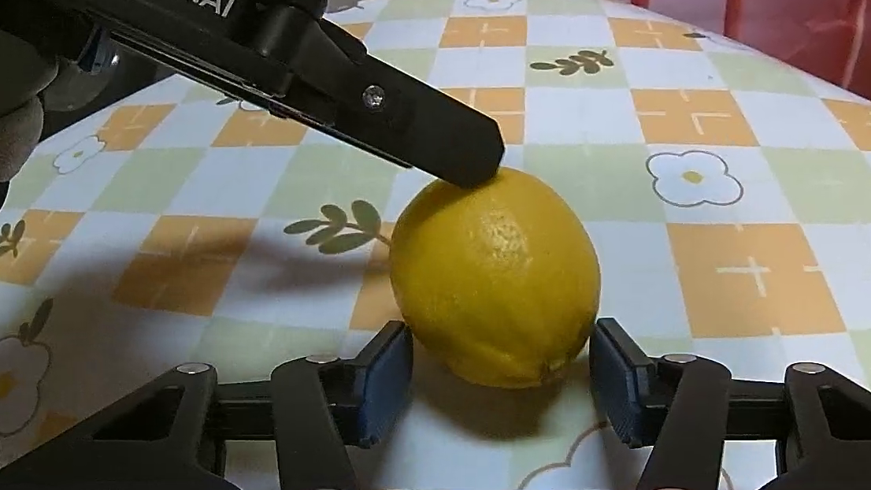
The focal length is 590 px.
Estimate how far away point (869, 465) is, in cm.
5.5
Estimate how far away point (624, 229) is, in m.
0.217
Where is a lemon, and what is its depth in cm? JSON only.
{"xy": [494, 267], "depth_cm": 12.4}
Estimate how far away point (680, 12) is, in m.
0.732
